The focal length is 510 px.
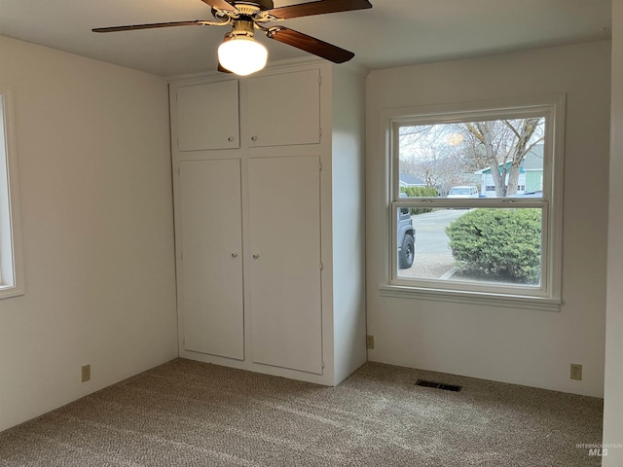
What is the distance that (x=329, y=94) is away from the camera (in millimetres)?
3393

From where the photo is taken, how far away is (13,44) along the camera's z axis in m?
2.92

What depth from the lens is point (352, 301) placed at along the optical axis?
150 inches

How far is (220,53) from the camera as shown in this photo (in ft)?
6.68

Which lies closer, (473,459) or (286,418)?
(473,459)

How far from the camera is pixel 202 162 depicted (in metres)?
3.90

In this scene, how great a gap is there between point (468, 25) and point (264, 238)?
1.92m

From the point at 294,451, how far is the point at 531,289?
1.95 meters

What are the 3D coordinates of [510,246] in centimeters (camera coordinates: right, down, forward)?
(139, 9, 356)

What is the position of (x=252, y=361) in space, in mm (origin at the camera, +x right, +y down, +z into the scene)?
(-446, 969, 3873)

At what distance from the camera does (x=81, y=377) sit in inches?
134

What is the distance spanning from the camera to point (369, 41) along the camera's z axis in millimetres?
3031

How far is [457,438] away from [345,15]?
2.33 metres

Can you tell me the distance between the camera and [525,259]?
353 cm

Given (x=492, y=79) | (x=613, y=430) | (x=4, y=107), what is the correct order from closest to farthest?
(x=613, y=430)
(x=4, y=107)
(x=492, y=79)

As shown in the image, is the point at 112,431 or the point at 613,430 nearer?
the point at 613,430

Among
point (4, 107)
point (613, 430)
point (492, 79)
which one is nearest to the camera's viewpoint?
point (613, 430)

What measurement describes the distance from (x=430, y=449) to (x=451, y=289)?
4.36ft

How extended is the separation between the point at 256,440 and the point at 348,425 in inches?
21.7

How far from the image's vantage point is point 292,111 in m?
3.52

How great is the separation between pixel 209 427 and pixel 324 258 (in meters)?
1.30

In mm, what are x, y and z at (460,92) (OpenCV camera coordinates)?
(1041, -980, 3564)
